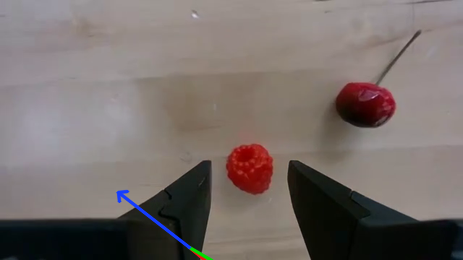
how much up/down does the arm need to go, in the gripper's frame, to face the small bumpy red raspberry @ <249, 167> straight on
up by 0.003 m

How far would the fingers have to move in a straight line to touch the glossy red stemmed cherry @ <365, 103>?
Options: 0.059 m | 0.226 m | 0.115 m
0.059 m

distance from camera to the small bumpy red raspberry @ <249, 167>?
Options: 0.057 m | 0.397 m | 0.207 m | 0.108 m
0.108 m

